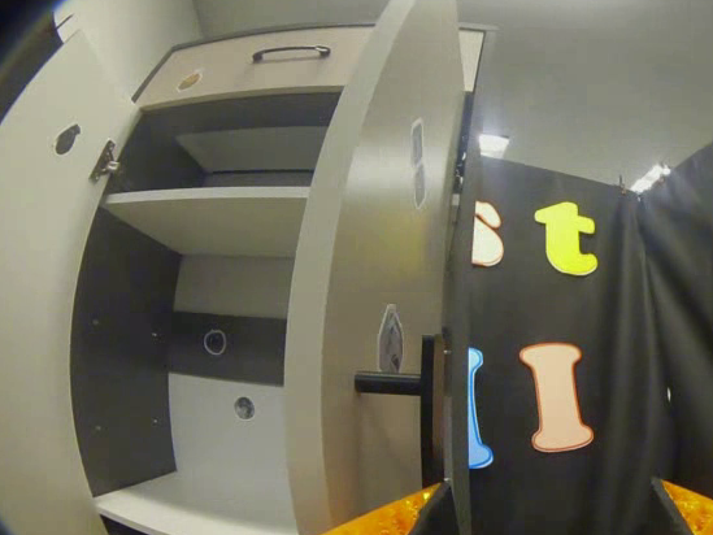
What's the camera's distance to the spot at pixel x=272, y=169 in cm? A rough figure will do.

Relative to the camera, the spot at pixel x=272, y=169 sits at a depth of 76 cm.

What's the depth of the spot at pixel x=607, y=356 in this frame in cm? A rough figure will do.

The estimated depth of the spot at pixel x=607, y=356 from the camera is 92 cm.

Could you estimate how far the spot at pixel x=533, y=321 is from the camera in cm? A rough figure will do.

The estimated depth of the spot at pixel x=533, y=321 from the camera is 96 cm.

